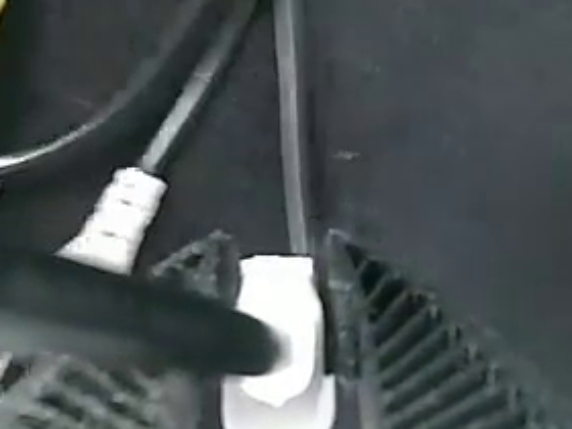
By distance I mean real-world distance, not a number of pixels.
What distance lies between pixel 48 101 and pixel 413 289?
4.48 inches

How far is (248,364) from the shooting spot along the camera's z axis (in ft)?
0.340

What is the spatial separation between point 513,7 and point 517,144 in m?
0.030

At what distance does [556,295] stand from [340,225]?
4.7 cm

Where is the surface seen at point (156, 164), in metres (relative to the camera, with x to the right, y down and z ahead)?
(-0.027, -0.011, 0.197)

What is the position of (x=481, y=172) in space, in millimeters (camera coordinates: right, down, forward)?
(41, -9, 194)

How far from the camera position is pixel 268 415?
0.122 m

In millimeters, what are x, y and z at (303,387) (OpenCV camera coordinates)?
(2, 22, 120)

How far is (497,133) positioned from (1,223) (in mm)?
107

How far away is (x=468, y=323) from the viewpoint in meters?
0.108

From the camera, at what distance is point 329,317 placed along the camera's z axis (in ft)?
0.405

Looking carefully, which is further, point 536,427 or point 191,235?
point 191,235

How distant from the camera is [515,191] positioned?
19.3 cm

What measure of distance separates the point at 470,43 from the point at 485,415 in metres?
0.116

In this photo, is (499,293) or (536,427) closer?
(536,427)

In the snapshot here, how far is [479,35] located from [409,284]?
94 millimetres

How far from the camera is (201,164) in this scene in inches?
7.82

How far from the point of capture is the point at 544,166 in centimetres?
19.3

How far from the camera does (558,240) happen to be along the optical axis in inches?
7.55

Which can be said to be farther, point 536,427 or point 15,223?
point 15,223

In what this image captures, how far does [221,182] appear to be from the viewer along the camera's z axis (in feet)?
0.651
